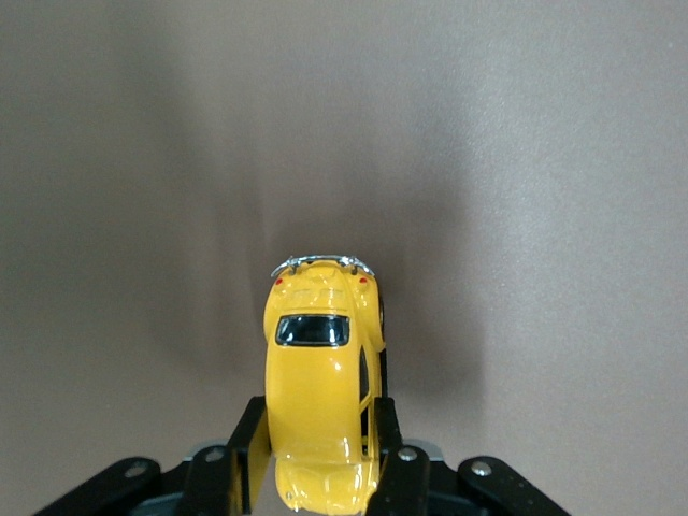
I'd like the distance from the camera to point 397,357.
Approximately 171mm.

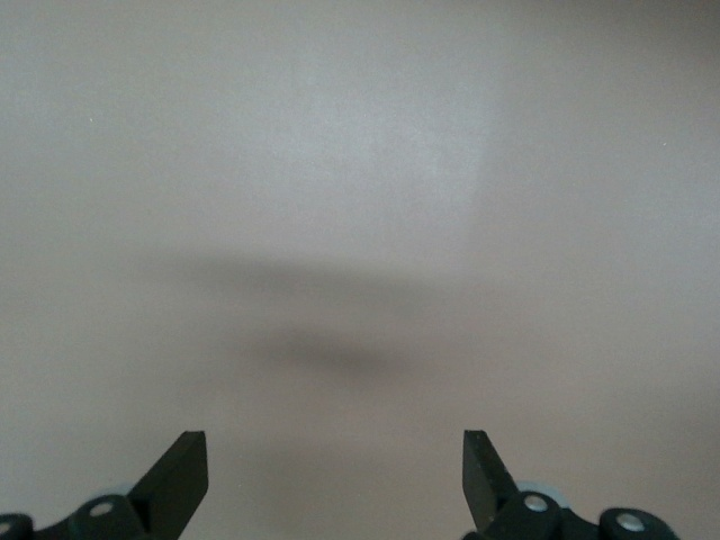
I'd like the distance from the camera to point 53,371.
Approximately 453mm.

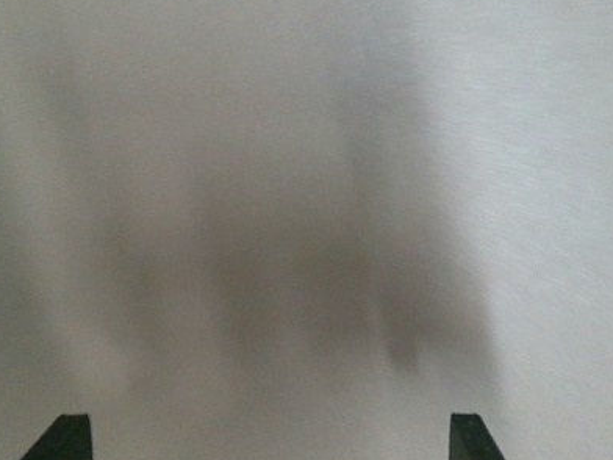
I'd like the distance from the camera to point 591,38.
Approximately 177mm.

